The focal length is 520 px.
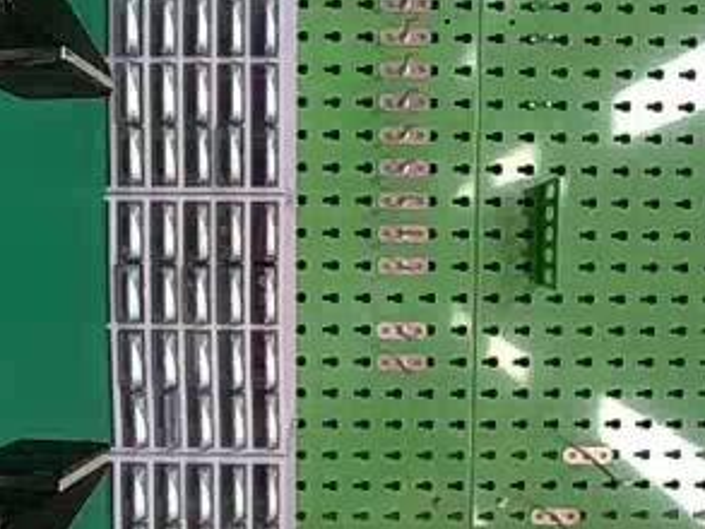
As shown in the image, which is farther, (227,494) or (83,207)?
(227,494)

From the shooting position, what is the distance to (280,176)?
654mm

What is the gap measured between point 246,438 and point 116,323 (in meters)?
0.218

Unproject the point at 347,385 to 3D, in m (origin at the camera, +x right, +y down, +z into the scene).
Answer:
(-0.008, 0.190, 0.810)

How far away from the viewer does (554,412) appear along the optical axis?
0.812m

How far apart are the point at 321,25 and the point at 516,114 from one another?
0.328 m

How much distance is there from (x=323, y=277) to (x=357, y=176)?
6.45 inches

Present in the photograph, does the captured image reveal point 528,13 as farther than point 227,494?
Yes

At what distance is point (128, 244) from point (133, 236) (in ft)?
0.036

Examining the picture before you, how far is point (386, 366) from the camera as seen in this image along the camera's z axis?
31.82 inches

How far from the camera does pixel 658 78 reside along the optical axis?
2.653 ft

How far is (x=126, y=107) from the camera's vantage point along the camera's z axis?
2.088 feet

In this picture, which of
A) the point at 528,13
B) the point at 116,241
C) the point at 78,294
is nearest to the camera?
the point at 78,294

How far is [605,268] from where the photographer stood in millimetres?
804

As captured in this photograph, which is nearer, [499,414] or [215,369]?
[215,369]

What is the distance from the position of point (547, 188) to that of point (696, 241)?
26.2cm

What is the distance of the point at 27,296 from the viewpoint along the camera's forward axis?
51.1 cm

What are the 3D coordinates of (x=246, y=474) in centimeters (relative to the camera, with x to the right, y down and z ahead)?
(-13.5, 26.8, 65.7)

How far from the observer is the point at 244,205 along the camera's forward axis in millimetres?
646

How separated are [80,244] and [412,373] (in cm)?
49.8

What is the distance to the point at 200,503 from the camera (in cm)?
65.5

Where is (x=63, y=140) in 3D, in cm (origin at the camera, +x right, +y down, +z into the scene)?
(-31.4, -13.5, 56.4)

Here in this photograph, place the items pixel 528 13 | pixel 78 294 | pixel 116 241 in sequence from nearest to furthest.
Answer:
pixel 78 294, pixel 116 241, pixel 528 13
